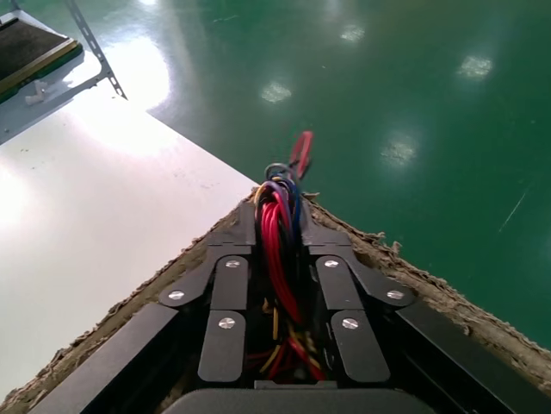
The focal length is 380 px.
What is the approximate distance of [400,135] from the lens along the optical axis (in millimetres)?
1509

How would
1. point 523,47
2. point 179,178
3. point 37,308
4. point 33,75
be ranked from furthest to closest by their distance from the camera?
point 523,47 → point 33,75 → point 179,178 → point 37,308

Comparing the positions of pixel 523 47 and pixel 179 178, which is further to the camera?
pixel 523 47

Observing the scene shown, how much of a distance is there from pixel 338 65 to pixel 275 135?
0.537 metres

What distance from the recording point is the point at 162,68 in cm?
214.0

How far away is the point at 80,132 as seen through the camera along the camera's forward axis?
0.708 m

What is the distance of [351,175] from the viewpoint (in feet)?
4.683

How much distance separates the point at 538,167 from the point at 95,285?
4.638 feet

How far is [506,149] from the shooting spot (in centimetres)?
137.9

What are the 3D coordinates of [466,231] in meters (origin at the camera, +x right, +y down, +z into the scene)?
(0.596, 0.078, 1.215)

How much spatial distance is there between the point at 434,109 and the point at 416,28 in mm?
609

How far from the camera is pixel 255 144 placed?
1.624m

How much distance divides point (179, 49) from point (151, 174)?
6.144 ft

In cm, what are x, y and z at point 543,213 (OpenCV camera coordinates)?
(82.8, 2.1, 121.1)

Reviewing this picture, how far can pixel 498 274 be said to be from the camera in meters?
1.118

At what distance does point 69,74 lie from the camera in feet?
4.642

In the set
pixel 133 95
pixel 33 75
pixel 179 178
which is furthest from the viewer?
pixel 133 95

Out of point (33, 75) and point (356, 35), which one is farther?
point (356, 35)

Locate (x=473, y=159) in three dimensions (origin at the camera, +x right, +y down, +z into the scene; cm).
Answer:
(69.7, -16.6, 137.5)

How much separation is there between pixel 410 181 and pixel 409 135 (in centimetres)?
23.3

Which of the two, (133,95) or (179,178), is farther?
(133,95)

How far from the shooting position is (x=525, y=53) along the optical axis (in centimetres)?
166.5

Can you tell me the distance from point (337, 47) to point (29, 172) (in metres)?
1.667
